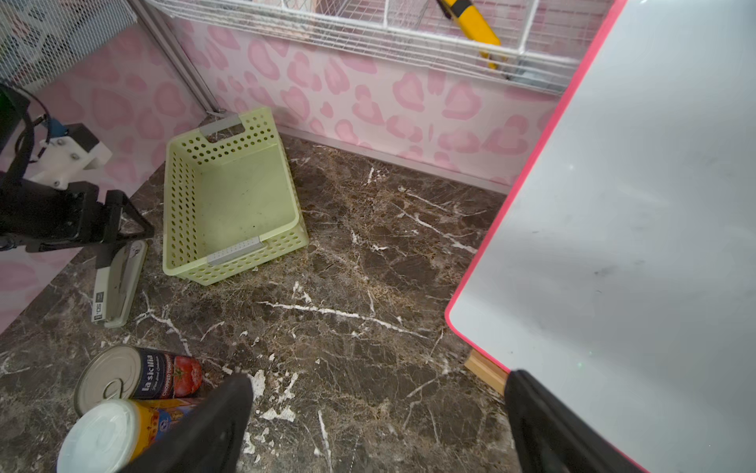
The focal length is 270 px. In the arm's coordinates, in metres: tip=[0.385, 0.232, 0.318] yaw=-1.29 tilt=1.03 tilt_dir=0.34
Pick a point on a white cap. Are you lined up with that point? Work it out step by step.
White cap: at (98, 445)
Where the gripper would land, going straight down: (399, 409)
Gap right in the image: about -0.271 m
Gap up in the image: about -0.031 m
Image right, in the arm's axes = (cos(yaw), sin(yaw)) = (cos(-1.29), sin(-1.29)) = (0.277, -0.961)
Image up, in the arm's axes = (-sin(yaw), cos(yaw)) = (0.961, 0.277)
Move = gap right * image right + gap up * image up = -0.271 * (0.277, -0.961) + (-0.031) * (0.961, 0.277) = (-0.105, 0.252) m
New position = tip + move = (0.385, 0.232) + (-0.105, 0.252) = (0.280, 0.484) m
Length of the move = sqrt((-0.105)^2 + 0.252^2) = 0.273 m
Lined up (within 0.02 m)? 0.273 >= 0.02, so no
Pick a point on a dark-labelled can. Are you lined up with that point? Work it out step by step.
Dark-labelled can: at (130, 371)
Where the gripper would land, going straight down: (399, 409)
Gap right in the image: about -0.305 m
Gap up in the image: about 0.031 m
Image right, in the arm's axes = (cos(yaw), sin(yaw)) = (cos(-1.29), sin(-1.29)) = (0.277, -0.961)
Image up, in the arm's axes = (-sin(yaw), cos(yaw)) = (0.961, 0.277)
Move = gap right * image right + gap up * image up = -0.305 * (0.277, -0.961) + 0.031 * (0.961, 0.277) = (-0.055, 0.302) m
New position = tip + move = (0.385, 0.232) + (-0.055, 0.302) = (0.330, 0.534) m
Length of the move = sqrt((-0.055)^2 + 0.302^2) = 0.307 m
Lined up (within 0.02 m)? 0.307 >= 0.02, so no
